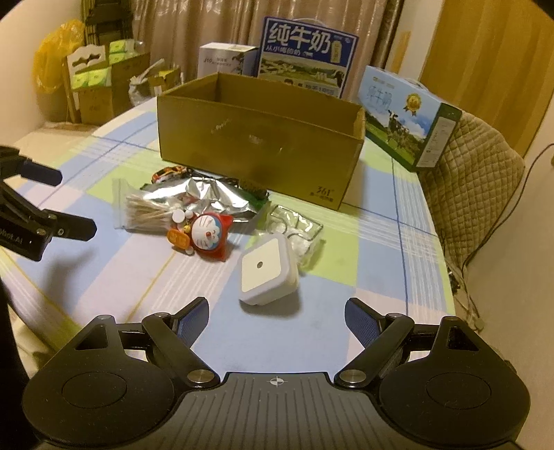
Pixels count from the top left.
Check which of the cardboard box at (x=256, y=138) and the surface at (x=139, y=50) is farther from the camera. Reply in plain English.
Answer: Of the cardboard box at (x=256, y=138) and the surface at (x=139, y=50), the one with the larger depth is the surface at (x=139, y=50).
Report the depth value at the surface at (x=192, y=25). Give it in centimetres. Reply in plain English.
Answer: The distance from the camera to the surface at (x=192, y=25) is 123.8 cm.
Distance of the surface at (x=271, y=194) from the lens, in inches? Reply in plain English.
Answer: The z-distance from the camera to the surface at (x=271, y=194) is 16.2 in.
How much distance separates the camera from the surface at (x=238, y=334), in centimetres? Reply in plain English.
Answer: Looking through the camera, the surface at (x=238, y=334) is about 24.5 cm away.
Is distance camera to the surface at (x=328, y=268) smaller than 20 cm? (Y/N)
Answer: N
